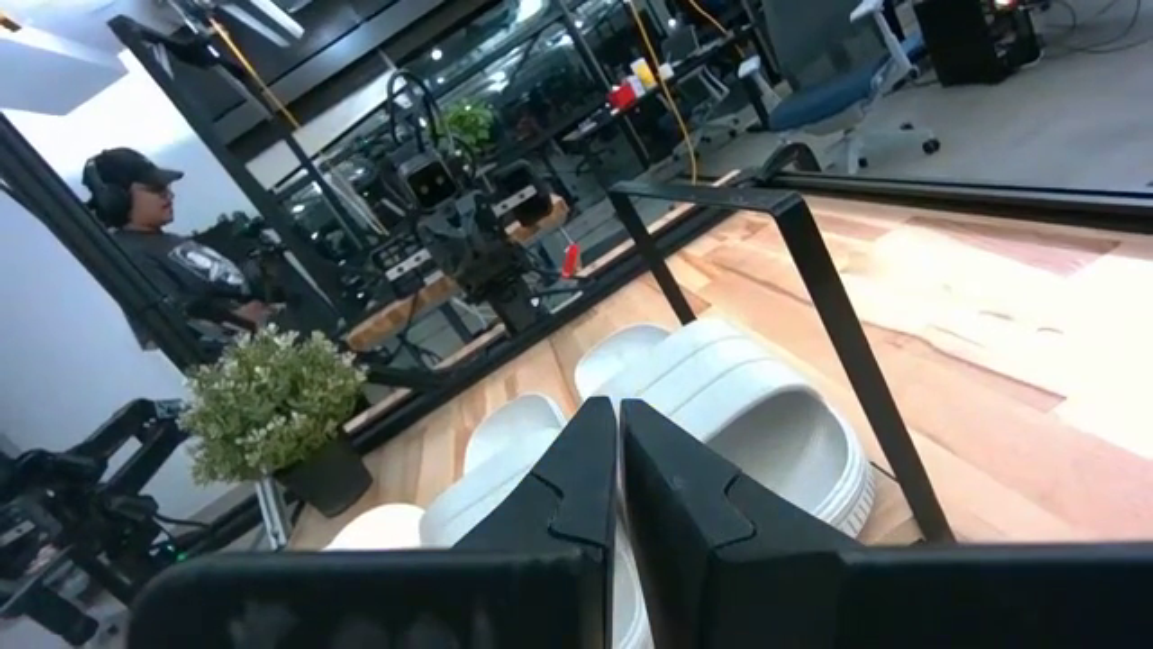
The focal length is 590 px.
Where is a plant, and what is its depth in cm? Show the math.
Position in the image: (278, 390)
Edges: (246, 336), (293, 463)
Apparent size = √((293 - 246)² + (463 - 336)²) = 135 px
Physical size ≈ 14.4 cm
Depth = focal length · physical size / apparent size = 590 · 14.4 / 135 = 62.9 cm
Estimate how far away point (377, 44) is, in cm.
462.4
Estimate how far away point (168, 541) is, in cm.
79.8
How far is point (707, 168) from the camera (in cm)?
445.5
